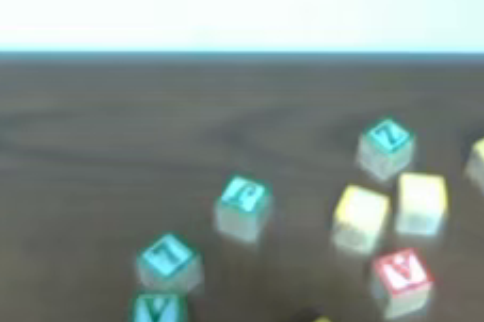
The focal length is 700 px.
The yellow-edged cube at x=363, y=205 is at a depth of 46.5 centimeters.
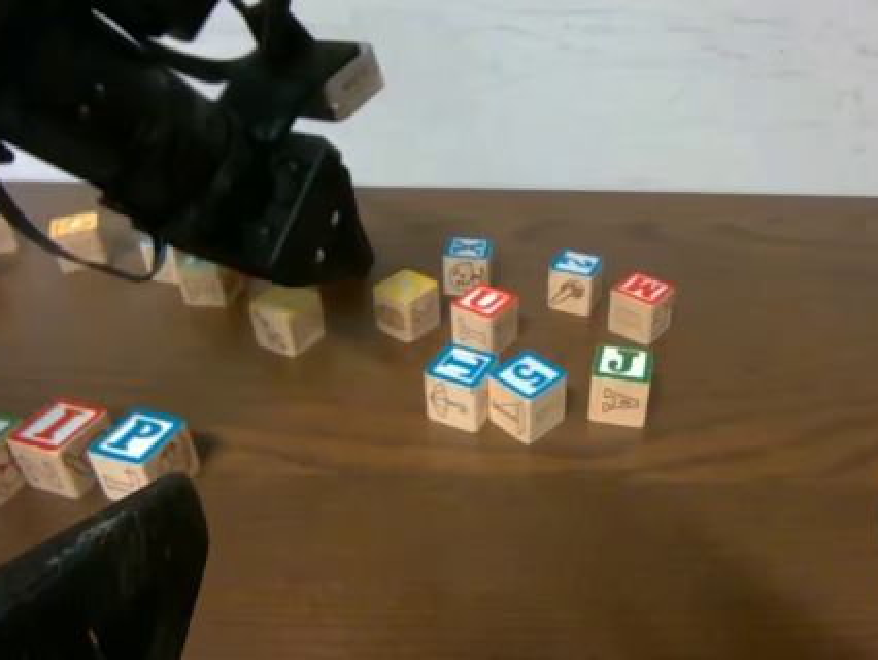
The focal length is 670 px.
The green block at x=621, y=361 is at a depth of 35.4 centimeters.
